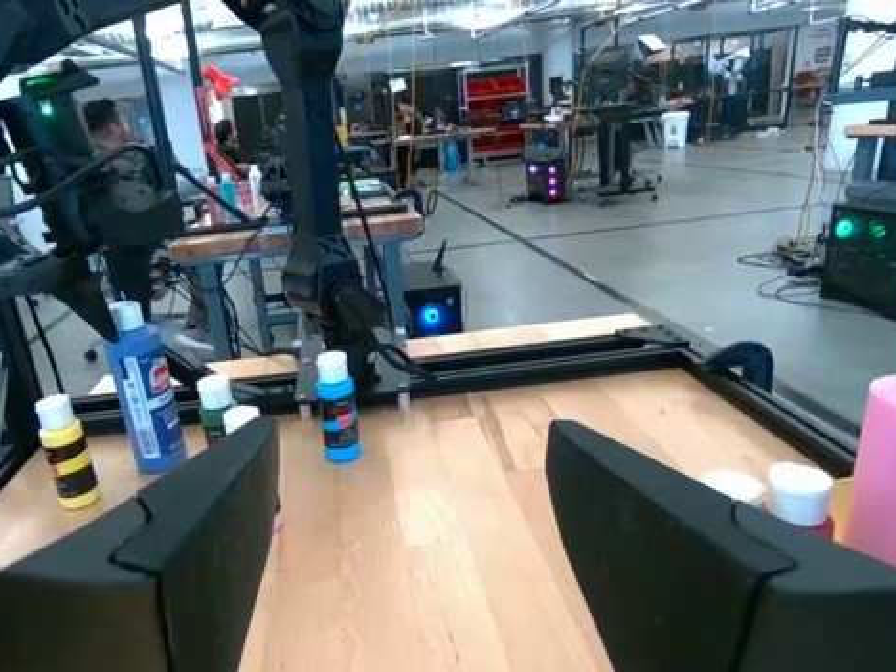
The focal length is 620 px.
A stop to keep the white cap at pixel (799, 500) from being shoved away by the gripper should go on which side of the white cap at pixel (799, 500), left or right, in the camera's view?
Right
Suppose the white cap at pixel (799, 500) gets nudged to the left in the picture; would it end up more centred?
Yes
